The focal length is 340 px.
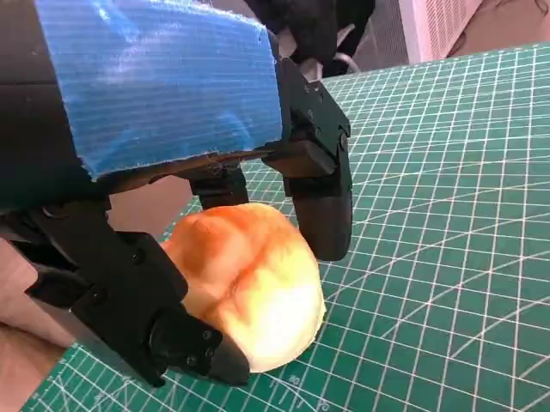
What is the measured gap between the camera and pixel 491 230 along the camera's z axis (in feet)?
0.476

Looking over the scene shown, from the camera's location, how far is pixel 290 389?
132 millimetres

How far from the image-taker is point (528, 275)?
0.414ft

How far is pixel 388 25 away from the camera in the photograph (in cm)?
134.3

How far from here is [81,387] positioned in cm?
17.4

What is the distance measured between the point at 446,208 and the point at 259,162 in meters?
0.141

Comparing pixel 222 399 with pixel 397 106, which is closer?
pixel 222 399

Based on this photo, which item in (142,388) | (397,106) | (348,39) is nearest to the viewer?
(142,388)

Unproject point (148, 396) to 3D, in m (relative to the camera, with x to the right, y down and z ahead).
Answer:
(-0.058, 0.088, 0.155)

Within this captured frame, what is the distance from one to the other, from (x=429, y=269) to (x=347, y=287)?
0.118ft

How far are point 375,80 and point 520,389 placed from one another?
240 mm

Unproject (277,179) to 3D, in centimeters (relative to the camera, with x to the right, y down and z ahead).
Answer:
(0.2, -2.0, 23.5)

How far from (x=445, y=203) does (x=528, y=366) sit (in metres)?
0.079

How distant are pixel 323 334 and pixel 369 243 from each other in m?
0.051

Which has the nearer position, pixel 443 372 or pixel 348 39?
pixel 443 372

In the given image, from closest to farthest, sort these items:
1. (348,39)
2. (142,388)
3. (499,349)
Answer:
1. (499,349)
2. (142,388)
3. (348,39)

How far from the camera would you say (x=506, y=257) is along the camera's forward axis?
134mm

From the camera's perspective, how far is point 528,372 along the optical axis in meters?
0.106

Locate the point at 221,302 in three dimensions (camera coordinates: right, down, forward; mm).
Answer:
(-18, 33, 116)

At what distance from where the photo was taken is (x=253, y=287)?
0.387ft

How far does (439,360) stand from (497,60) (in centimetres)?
21.5

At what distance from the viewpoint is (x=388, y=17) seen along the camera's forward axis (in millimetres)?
1323

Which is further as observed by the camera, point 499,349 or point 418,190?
point 418,190
